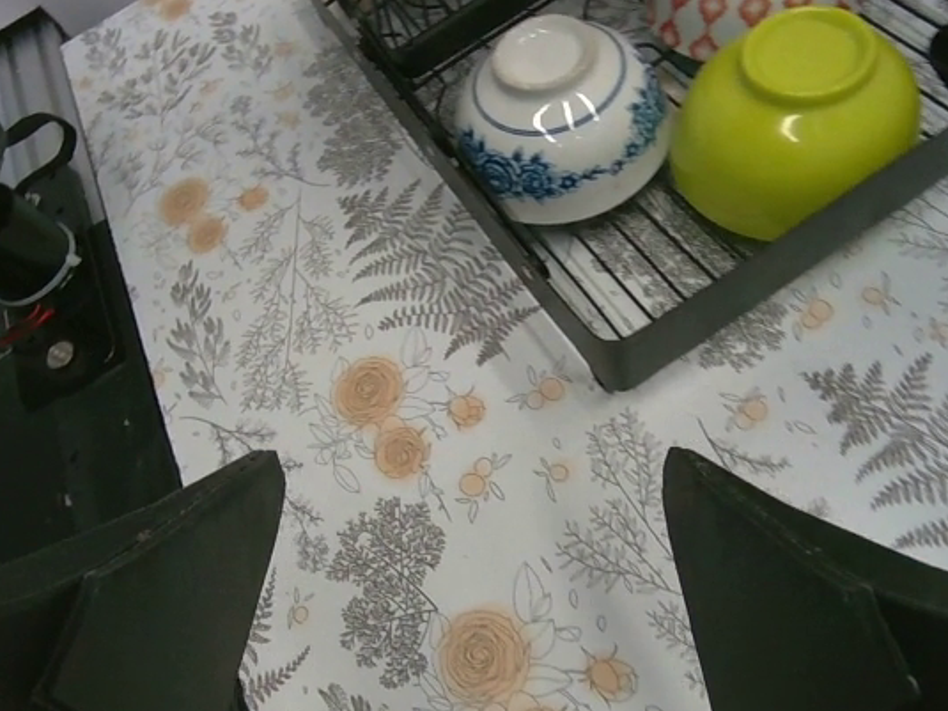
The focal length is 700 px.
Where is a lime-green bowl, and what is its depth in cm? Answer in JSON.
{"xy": [796, 112], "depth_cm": 28.4}
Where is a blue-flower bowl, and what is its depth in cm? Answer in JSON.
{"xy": [555, 112], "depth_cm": 32.2}
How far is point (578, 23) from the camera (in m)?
0.332
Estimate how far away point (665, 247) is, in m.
0.362
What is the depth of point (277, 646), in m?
0.325
